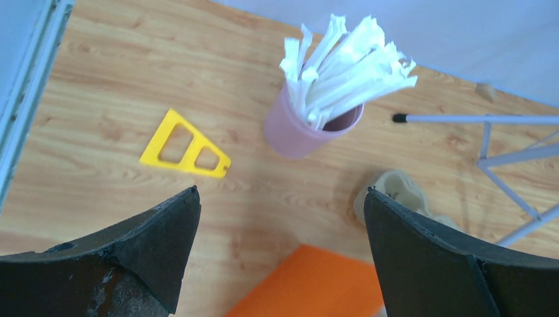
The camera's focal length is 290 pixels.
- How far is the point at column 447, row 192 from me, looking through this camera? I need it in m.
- 0.573 metres
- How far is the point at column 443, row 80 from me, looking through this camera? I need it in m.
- 0.621 metres
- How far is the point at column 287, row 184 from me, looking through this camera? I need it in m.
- 0.492 metres
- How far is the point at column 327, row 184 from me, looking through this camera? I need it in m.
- 0.510 metres
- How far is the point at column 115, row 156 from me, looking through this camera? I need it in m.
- 0.431 metres
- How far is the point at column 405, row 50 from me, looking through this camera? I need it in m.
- 0.575 metres
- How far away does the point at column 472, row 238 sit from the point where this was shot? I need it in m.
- 0.087 metres
